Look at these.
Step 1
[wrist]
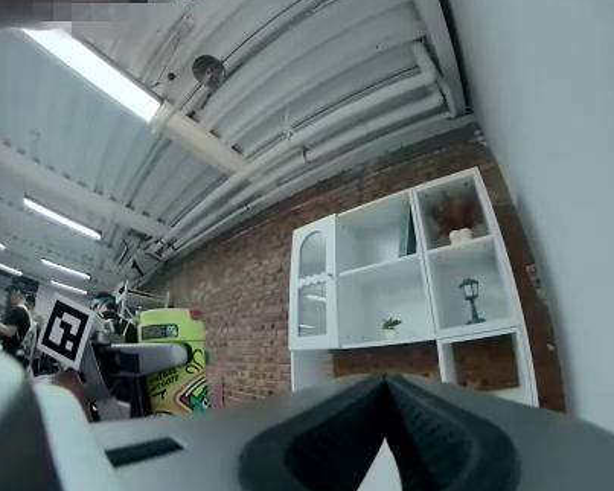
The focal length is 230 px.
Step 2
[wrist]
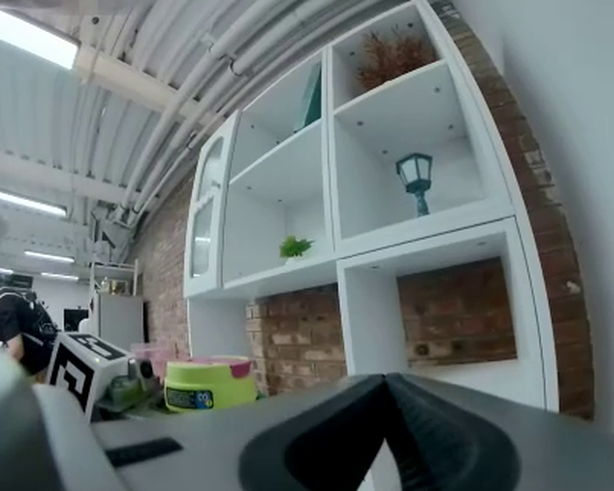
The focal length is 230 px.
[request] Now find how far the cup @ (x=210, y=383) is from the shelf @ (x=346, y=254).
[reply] 26.8 centimeters
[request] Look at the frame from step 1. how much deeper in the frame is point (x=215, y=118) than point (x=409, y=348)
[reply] 92.4 centimeters
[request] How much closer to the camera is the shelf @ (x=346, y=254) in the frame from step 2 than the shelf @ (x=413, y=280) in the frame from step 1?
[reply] 63.8 centimeters
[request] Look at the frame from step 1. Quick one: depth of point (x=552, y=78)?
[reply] 28.4 centimeters
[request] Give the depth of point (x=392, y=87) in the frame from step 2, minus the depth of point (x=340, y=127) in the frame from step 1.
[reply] -111.2 centimeters
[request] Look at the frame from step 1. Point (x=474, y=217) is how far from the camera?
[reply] 77.9 centimeters
